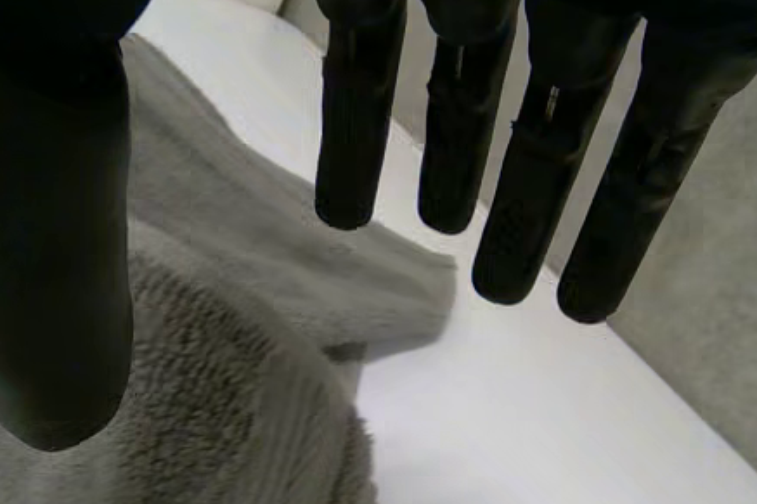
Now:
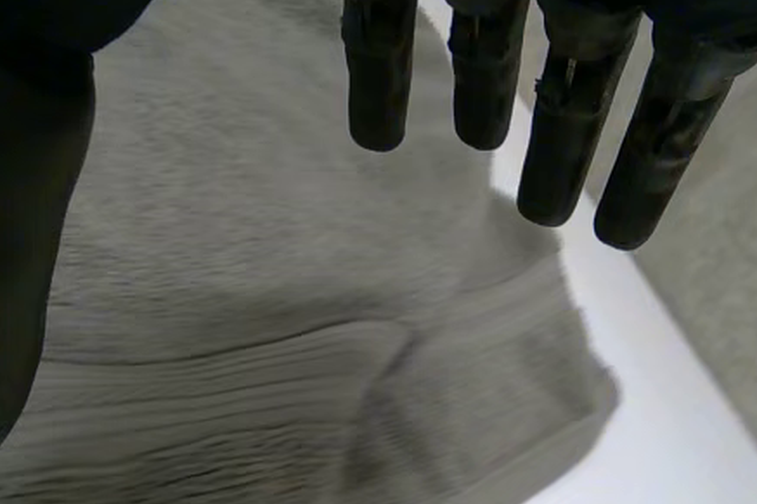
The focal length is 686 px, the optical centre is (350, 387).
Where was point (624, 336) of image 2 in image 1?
[633, 445]
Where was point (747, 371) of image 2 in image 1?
out of view
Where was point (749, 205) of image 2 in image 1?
[741, 273]
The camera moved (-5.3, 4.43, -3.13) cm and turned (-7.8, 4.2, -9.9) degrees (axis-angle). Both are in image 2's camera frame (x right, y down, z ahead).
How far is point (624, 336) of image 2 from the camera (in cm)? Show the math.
Same point in image 1: (633, 445)
Lens distortion: small
Without the rotation = (633, 445) rotated by (7.8, -4.2, 9.9) degrees = (569, 394)
Parallax in y = 394 − 336 = 58 px
Pixels from centre = 394 − 387 = 7 px
Depth = (focal length × move down − pixels from centre × move ahead) ÷ parallax = (686 × 4.43 − 7 × (-3.13)) ÷ 58 = (3038.98 − (-21.91)) ÷ 58 = 3060.89 ÷ 58 = 52.8 cm
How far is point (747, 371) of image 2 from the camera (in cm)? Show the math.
Same point in image 1: out of view, so can't triangulate
Depth ≈ 61.1 cm
